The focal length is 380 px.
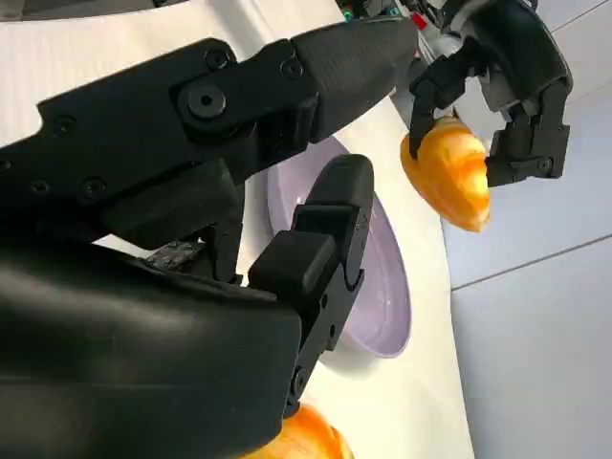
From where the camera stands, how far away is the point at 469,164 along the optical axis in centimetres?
21.7

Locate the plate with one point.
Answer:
[378,287]

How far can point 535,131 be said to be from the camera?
20.8 centimetres

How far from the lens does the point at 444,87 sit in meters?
0.247

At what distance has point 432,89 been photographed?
0.247 meters

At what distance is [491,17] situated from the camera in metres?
0.205

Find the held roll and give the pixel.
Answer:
(449, 177)
